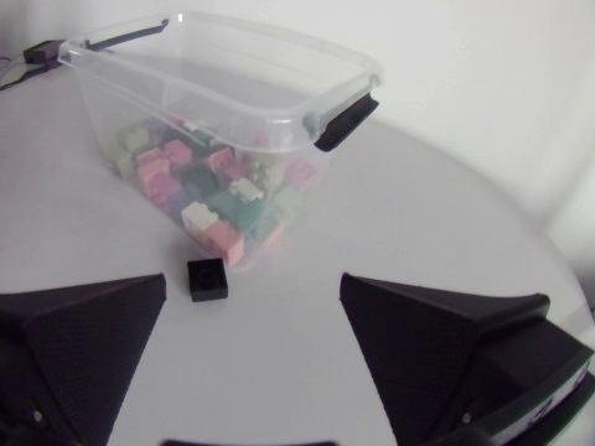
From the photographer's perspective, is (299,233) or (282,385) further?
(299,233)

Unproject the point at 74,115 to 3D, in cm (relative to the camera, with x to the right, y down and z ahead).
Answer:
(-40.2, -19.6, 37.0)

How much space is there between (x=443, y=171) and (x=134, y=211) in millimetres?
505

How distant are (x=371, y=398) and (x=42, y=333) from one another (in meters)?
0.247

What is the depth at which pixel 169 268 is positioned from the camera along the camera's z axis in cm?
24.5

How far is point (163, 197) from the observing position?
263 millimetres

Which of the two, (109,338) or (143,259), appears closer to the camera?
(109,338)

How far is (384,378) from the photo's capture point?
0.236 ft

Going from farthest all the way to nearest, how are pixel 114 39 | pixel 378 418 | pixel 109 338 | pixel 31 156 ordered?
1. pixel 31 156
2. pixel 114 39
3. pixel 378 418
4. pixel 109 338

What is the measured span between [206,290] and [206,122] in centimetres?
14.5

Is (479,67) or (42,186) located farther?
(479,67)

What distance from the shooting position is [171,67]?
1.025ft

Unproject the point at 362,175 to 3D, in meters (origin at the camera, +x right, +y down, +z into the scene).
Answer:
(0.097, -0.069, 0.404)

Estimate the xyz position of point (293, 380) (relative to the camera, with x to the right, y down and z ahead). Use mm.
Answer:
(0, 130, 207)

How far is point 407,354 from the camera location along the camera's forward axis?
64mm

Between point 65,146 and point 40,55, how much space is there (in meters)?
0.648

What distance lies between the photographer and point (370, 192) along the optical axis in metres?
0.382

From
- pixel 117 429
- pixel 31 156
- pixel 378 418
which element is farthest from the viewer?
pixel 31 156

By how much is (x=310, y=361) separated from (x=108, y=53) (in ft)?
1.259

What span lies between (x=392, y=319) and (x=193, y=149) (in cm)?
16.3

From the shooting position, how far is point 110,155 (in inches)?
10.76

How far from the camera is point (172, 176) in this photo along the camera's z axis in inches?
8.80

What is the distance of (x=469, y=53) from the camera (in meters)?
0.381
